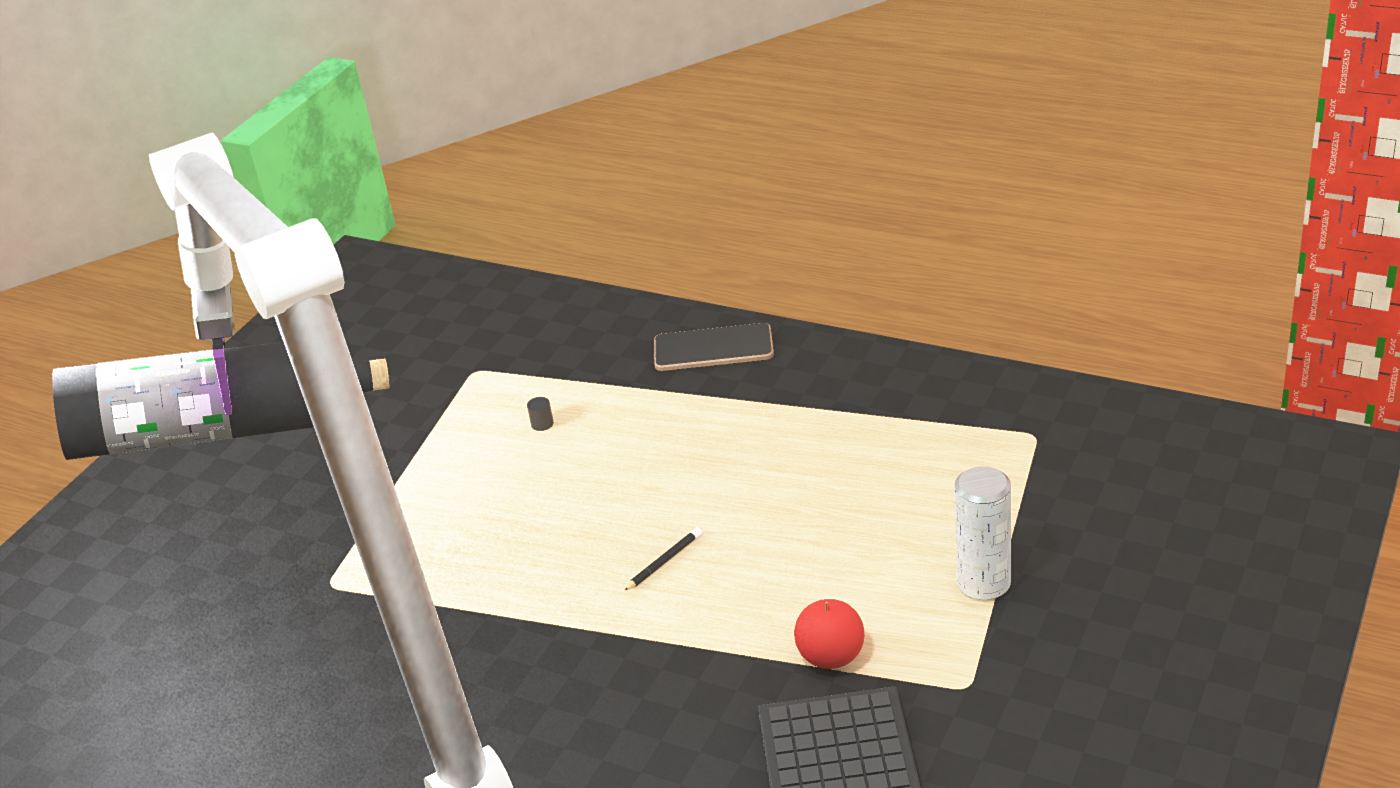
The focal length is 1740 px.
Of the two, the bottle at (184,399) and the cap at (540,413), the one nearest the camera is the bottle.
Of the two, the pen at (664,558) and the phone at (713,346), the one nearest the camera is the pen.
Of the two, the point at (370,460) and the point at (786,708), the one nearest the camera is the point at (370,460).
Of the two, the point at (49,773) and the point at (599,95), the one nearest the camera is the point at (49,773).
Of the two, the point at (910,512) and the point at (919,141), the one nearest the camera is the point at (910,512).
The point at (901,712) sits 1.60 m from the camera.
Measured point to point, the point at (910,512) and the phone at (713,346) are 0.38 m apart.
